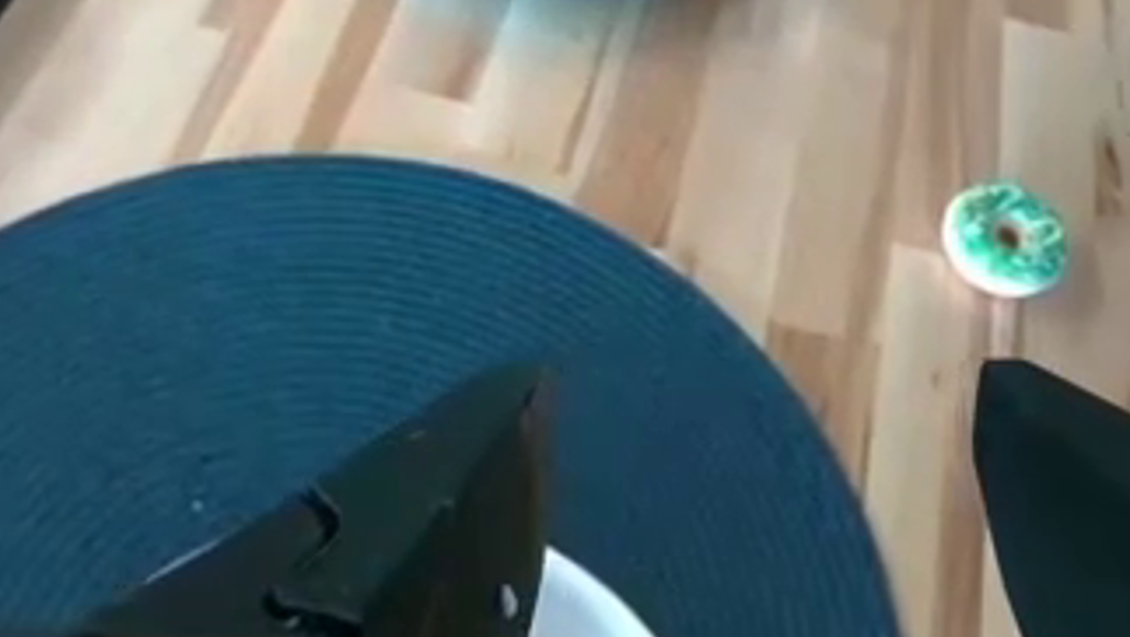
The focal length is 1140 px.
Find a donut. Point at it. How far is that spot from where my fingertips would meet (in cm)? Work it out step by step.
Where the fingertips would meet: at (791, 417), depth ≈ 11.0 cm
Donut: at (1002, 225), depth ≈ 46.4 cm
Forward = object depth − fingertip depth = 46.4 − 11.0 = 35.4 cm
Right of the fingertips ≈ 11.9 cm
Down from the fingertips ≈ -1.6 cm
Distance = √(forward² + right² + down²) = √(35.4² + 11.9² + (-1.6)²) = 37.4 cm
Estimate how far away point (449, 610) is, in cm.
7.4
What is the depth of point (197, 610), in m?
0.061
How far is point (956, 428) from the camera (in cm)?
42.7
